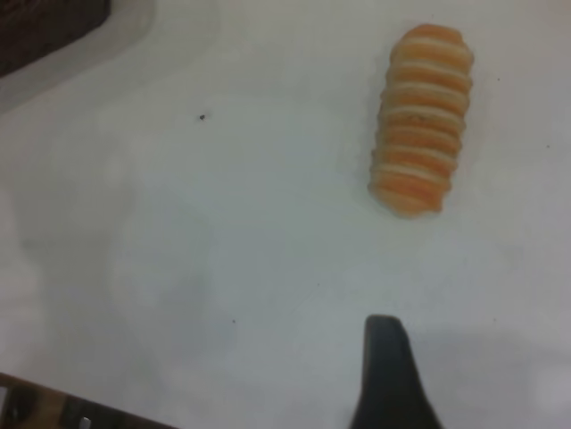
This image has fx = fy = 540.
To bring the basket at column 37, row 27 over to the bread, does the robot need to move it down or up in the image? Down
Horizontal direction for moving the bread to the basket at column 37, row 27? (left/right) Left
Does the bread stay within the width that fits between gripper fingers opened to 10 cm? Yes
